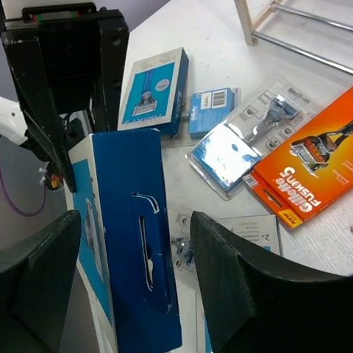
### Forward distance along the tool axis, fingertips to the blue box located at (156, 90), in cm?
About 38.5 cm along the axis.

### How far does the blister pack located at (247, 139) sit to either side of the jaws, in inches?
6.9 in right, more or less.

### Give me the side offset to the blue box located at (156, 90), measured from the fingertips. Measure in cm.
Probably 4.0 cm right.

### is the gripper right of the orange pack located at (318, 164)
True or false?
false

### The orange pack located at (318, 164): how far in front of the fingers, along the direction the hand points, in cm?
Still 17.4 cm.

